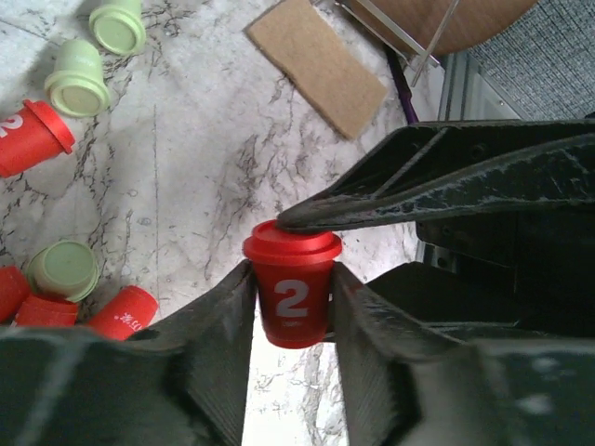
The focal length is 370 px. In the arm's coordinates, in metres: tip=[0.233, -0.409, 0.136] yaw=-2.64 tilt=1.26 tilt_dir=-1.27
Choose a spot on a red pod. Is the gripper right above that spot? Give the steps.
Red pod: pixel (292, 264)
Spot straight below the gripper: (282, 268)
Gap right in the image ≈ -0.010 m (as if seen from straight overhead; perspective puts the point's pixel right of the landing spot)
Gap up in the image ≈ -0.005 m
Image right, in the arm's axes = (cos(yaw), sin(yaw)) = (cos(-2.64), sin(-2.64)) = (-0.877, -0.481)
Image up, in the arm's axes = (-sin(yaw), cos(yaw)) = (0.481, -0.877)
Move = gap right × image right + gap up × image up = -0.010 × (-0.877, -0.481) + (-0.005) × (0.481, -0.877) = (0.006, 0.009) m
Target = tip + move = (0.233, -0.409) + (0.006, 0.009) = (0.239, -0.400) m
Length of the move = √(0.006² + 0.009²) = 0.011 m
Lined up (within 0.02 m)? 0.011 < 0.02, so yes
